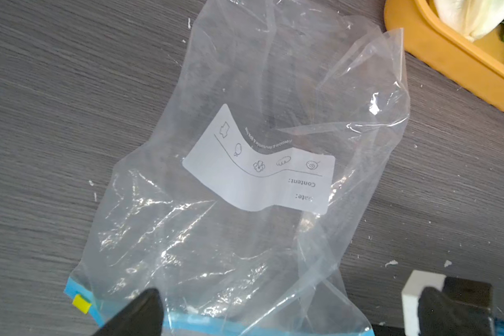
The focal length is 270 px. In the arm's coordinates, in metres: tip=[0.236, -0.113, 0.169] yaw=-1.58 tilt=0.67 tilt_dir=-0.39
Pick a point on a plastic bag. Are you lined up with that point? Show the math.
Plastic bag: pixel (226, 272)
Going straight down, the gripper lands at: (236, 237)
Gap right in the image ≈ -0.008 m
Gap up in the image ≈ -0.028 m
Image right, in the arm's axes = (cos(yaw), sin(yaw)) = (cos(-1.58), sin(-1.58)) = (-0.009, -1.000)
Image up, in the arm's axes = (-sin(yaw), cos(yaw)) = (1.000, -0.009)
Move = gap right * image right + gap up * image up = -0.008 * (-0.009, -1.000) + (-0.028) * (1.000, -0.009) = (-0.028, 0.008) m
Target = tip + move = (0.236, -0.113) + (-0.028, 0.008) = (0.208, -0.105) m
Length of the move = sqrt((-0.028)^2 + 0.008^2) = 0.029 m
Lined up (within 0.02 m)? 0.029 >= 0.02, so no
